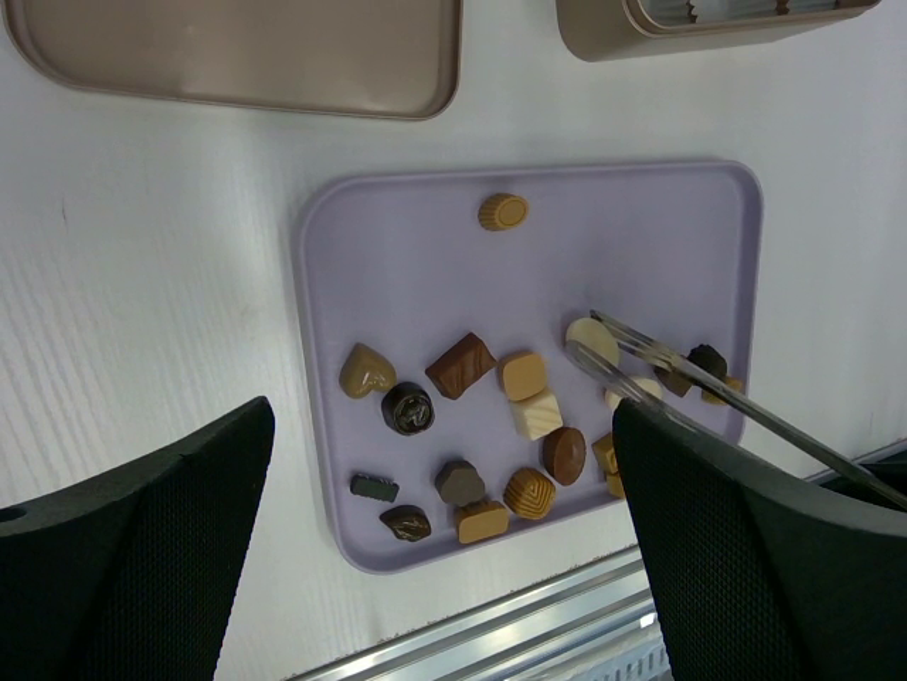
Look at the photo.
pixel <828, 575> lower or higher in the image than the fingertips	lower
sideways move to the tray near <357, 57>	left by 0.041 m
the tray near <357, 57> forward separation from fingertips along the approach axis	0.190 m
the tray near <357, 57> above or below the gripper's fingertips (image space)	above
